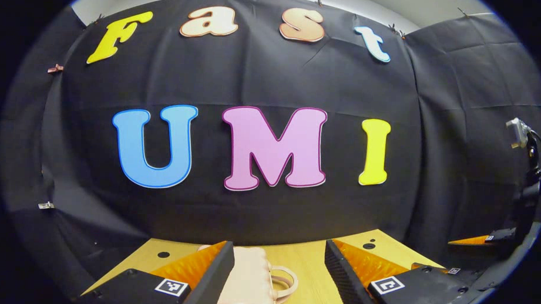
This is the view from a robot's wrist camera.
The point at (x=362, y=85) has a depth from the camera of 0.65 m.
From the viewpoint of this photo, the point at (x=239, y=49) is 0.61 m away.
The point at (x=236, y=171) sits 0.60 m from the camera.
